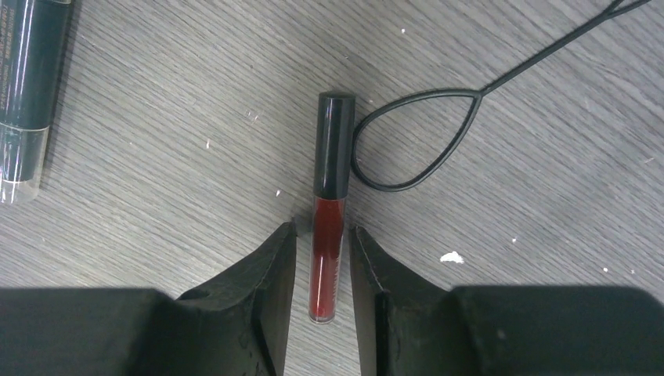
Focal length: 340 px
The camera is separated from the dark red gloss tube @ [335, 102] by 0.12 m.
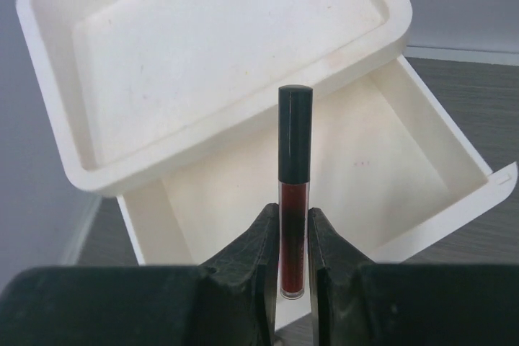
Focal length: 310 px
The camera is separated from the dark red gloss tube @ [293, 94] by 0.12 m.
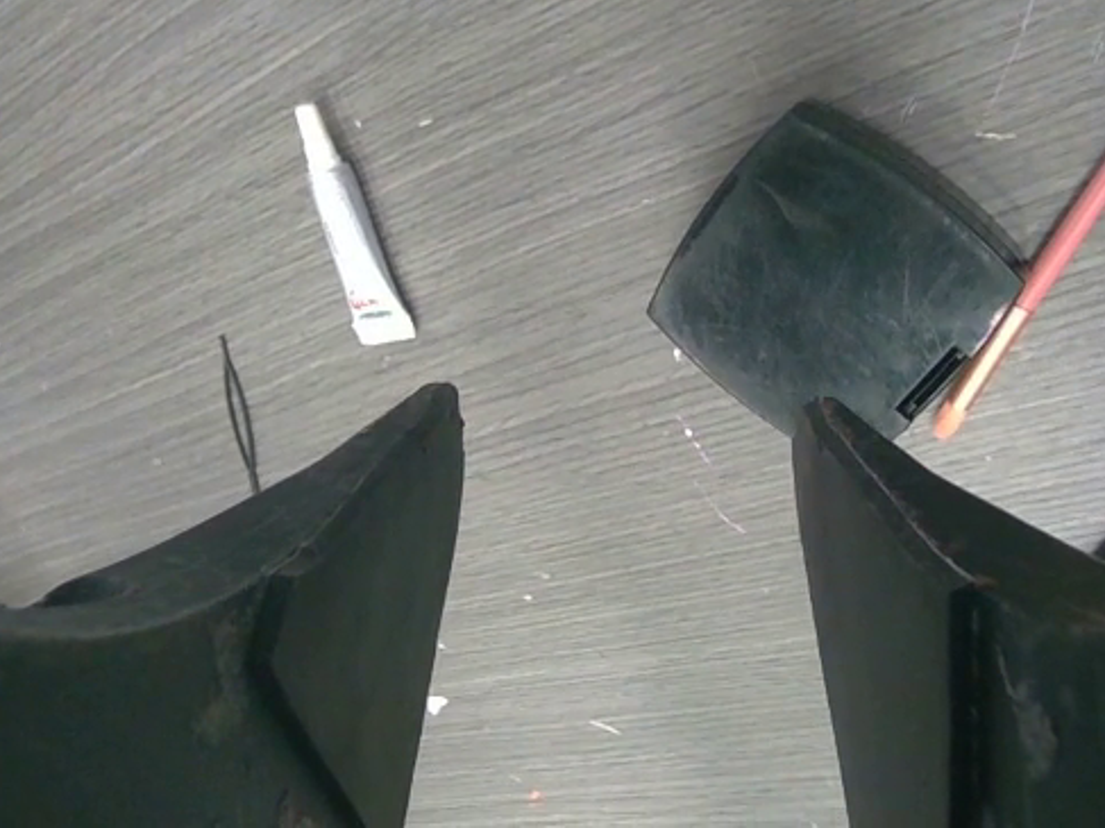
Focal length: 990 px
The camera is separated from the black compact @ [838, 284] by 0.21 m.
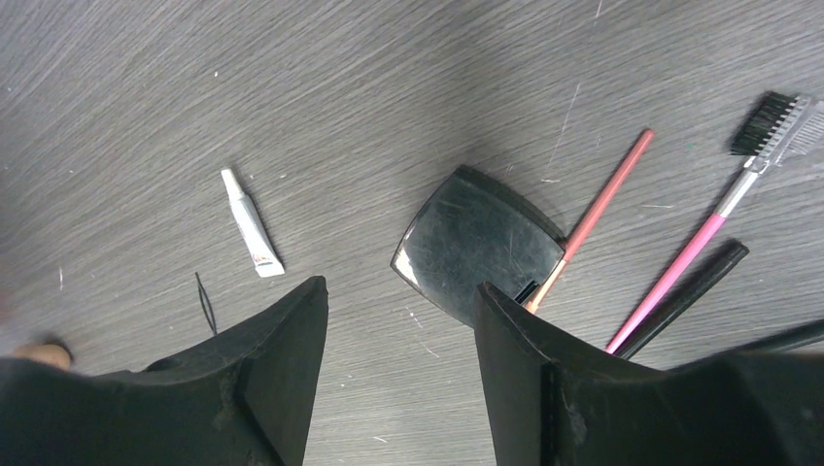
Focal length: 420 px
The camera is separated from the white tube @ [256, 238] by 0.25 m.
